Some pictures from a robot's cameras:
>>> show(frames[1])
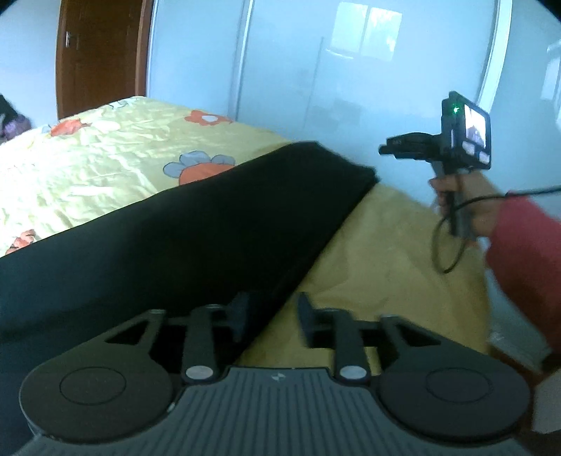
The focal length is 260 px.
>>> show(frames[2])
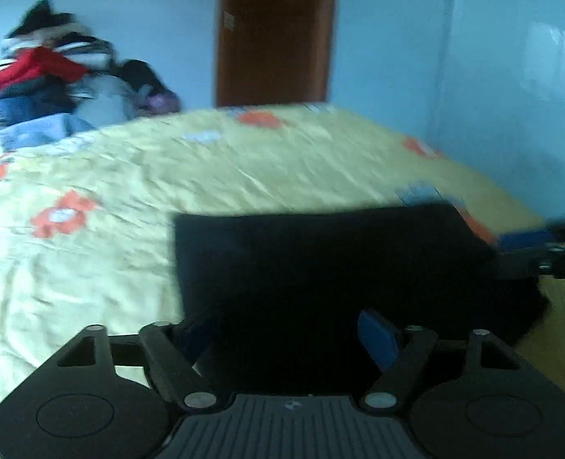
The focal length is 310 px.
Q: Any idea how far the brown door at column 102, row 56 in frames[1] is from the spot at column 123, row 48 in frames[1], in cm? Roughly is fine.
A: 21 centimeters
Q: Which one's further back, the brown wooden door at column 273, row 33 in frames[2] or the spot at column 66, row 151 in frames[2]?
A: The brown wooden door at column 273, row 33 in frames[2]
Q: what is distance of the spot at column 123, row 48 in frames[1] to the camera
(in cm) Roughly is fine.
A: 152 centimeters
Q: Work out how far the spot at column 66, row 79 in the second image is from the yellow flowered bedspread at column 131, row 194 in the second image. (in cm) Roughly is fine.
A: 168 centimeters
